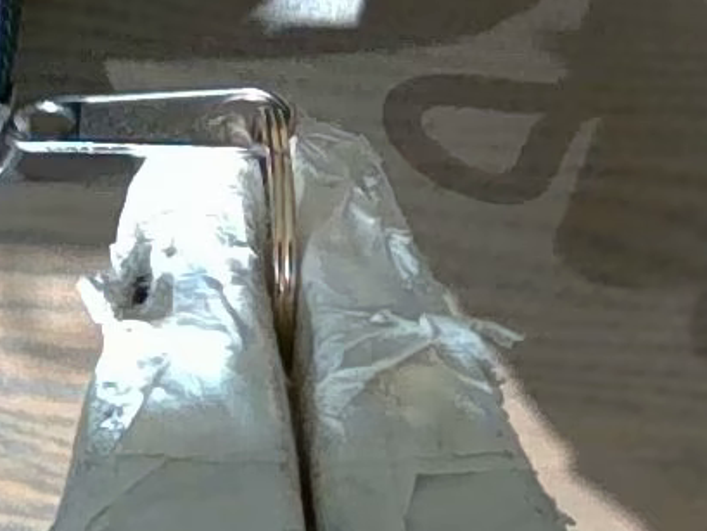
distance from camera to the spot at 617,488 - 316 mm
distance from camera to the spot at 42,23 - 260 mm
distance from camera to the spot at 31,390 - 309 mm
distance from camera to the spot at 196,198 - 100 mm
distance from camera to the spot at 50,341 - 302 mm
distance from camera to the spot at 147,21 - 261 mm
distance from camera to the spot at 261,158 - 106 mm
